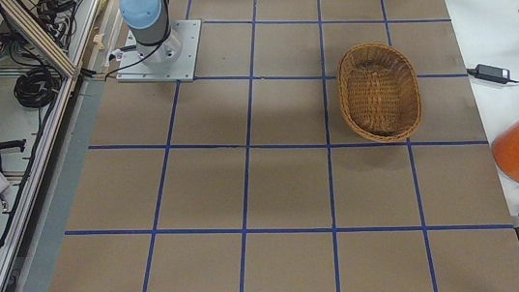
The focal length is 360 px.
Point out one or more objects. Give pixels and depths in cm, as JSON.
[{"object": "black power adapter", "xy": [480, 71], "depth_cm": 126.1}, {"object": "cable bundle", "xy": [37, 87], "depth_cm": 198.8}]
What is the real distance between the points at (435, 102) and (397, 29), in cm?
30.9
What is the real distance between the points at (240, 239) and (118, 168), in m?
0.411
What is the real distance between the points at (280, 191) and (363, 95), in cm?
39.7
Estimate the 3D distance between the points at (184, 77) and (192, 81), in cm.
3.1
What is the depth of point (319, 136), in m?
1.078
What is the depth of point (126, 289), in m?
0.881
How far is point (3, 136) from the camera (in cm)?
178.7
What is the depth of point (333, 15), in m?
1.313
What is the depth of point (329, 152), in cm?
105.5
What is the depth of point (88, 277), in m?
0.892
